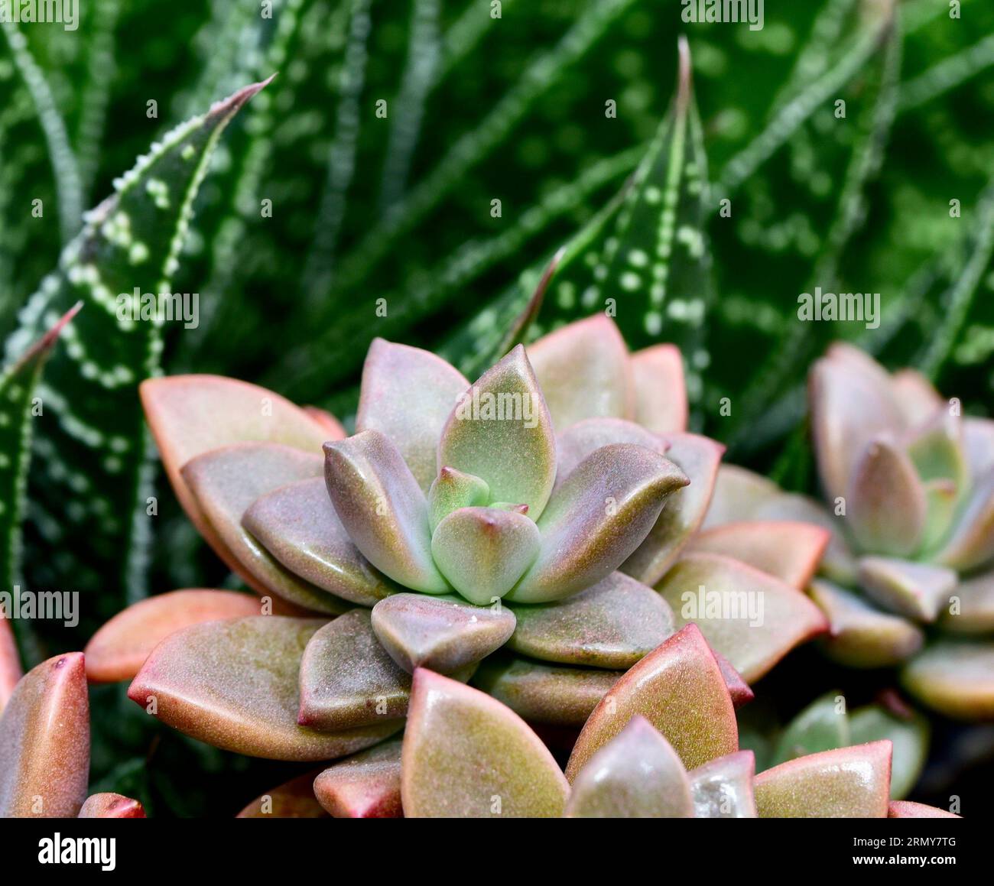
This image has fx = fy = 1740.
What's nearer the camera in this picture, the spot at pixel [979, 404] or the green succulent leaf seen at [244, 689]?
Answer:
the green succulent leaf seen at [244, 689]
What distance is there between the spot at pixel [979, 404] and the echeveria rosette seen at [470, 528]?
Answer:
roughly 5.5 inches
Please determine whether the haworthia leaf seen at [647, 243] is closer to the camera than the echeveria rosette seen at [470, 528]. Write 1 for yes and 0 for no.
Answer:
0
From where the camera is, is the spot at pixel [629, 467] the more distant one compared to the spot at pixel [886, 655]? Write 1 for yes and 0 for no.
Answer:
0
